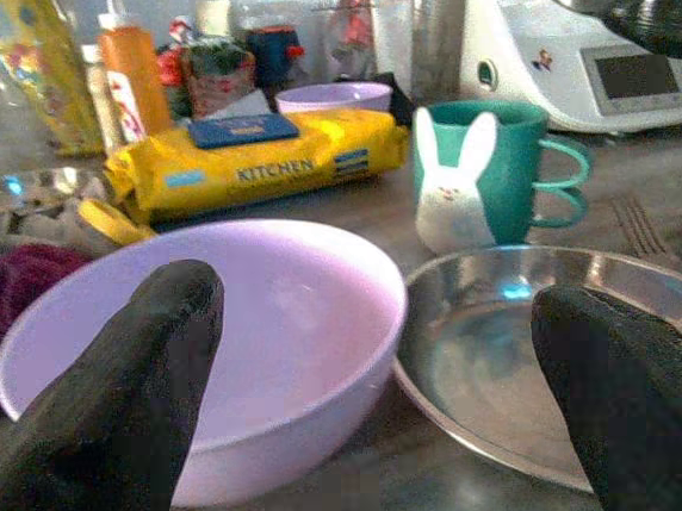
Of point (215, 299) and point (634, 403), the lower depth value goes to point (634, 403).
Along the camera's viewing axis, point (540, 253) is 26.0 cm out.
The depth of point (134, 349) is 6.7 cm.
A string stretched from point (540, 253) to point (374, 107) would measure 32.9 cm.
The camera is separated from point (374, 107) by 53.7 cm.
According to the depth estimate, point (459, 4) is 65.2 cm from the camera.
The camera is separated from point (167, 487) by 7.3 cm.
